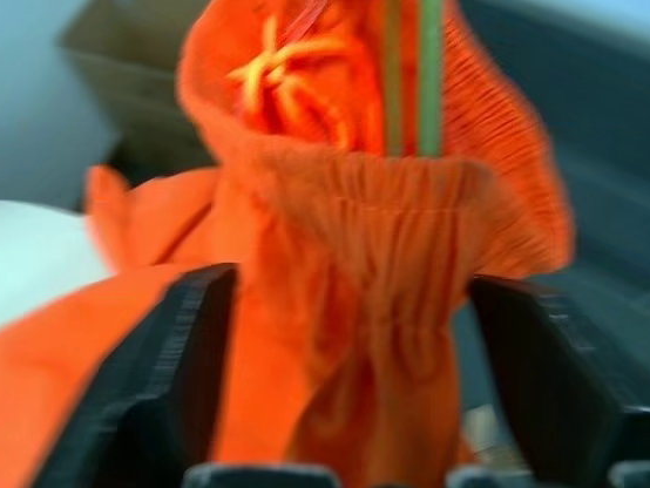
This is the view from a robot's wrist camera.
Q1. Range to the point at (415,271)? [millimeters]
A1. 90

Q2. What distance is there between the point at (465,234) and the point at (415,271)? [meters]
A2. 0.012

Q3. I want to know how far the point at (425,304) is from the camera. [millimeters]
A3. 93

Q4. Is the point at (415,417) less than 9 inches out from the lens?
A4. Yes

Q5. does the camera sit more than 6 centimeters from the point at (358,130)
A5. Yes

